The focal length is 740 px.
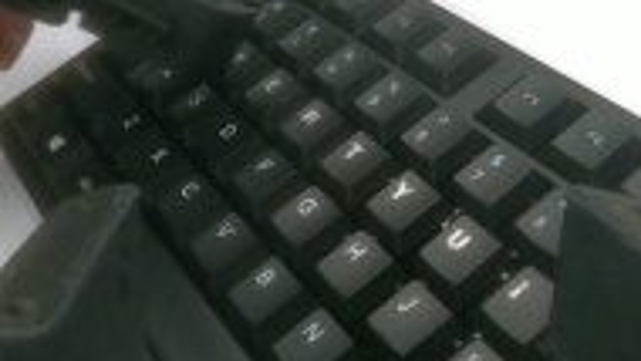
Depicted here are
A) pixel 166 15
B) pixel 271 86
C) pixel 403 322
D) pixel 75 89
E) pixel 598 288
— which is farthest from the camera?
pixel 75 89

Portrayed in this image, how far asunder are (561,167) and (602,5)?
3.31 inches

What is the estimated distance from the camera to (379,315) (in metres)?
0.16

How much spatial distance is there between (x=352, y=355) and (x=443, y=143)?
0.06 m

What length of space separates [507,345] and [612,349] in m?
0.06

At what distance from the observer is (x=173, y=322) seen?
171 millimetres

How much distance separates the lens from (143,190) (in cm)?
20.0

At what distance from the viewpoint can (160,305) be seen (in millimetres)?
175

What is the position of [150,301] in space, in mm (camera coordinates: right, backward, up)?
(-42, -177, -30)

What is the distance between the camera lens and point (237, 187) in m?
0.19

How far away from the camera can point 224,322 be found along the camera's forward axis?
170 mm

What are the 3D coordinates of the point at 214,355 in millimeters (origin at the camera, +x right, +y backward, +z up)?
(-24, -163, -39)

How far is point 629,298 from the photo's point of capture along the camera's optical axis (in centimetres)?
8.5

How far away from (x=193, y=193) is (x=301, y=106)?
1.53 inches

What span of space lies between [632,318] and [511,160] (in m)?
0.09

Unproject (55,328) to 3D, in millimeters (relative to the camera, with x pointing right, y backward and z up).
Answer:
(-25, -67, -14)

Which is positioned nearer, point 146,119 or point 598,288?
point 598,288

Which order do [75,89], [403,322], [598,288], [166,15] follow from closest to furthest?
1. [598,288]
2. [403,322]
3. [166,15]
4. [75,89]

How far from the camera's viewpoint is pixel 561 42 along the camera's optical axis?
22.4cm

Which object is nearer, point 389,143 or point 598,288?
point 598,288

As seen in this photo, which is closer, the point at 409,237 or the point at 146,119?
the point at 409,237

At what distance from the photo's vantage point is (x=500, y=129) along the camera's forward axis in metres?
0.18

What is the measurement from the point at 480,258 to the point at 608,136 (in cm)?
4.2
